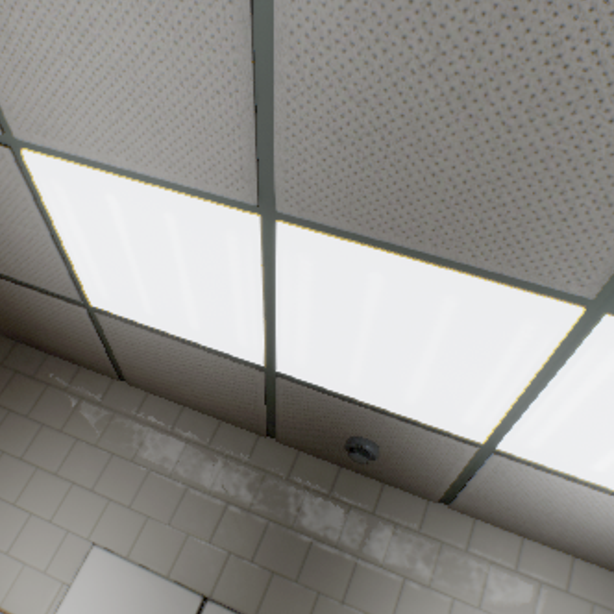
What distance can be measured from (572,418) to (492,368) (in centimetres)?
35

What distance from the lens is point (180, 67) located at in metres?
1.63

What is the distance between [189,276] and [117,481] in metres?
1.51

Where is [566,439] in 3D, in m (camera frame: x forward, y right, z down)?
(2.32, 0.95, 0.51)

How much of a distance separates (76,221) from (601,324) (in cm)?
189

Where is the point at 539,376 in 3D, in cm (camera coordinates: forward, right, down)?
(211, 77, 25)

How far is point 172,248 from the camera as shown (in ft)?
7.46

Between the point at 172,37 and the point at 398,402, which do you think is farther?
the point at 398,402

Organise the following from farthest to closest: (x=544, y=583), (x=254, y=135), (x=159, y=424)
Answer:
(x=159, y=424) → (x=544, y=583) → (x=254, y=135)

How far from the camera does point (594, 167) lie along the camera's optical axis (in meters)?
1.47

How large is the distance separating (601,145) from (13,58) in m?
1.62

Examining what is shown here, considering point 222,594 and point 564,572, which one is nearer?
point 222,594

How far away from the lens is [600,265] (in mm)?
1666

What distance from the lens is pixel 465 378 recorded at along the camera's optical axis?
2.25 meters

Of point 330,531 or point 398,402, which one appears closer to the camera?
point 398,402

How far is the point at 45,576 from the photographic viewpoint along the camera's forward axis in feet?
9.35

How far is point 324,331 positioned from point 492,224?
84cm

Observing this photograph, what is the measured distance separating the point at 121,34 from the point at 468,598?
9.41 feet

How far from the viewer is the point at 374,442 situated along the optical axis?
293 centimetres

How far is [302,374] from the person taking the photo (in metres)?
2.66

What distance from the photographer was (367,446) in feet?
9.52

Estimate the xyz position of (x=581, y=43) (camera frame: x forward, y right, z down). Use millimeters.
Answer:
(1288, 507, -486)

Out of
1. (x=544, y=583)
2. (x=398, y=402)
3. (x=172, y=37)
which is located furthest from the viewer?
(x=544, y=583)
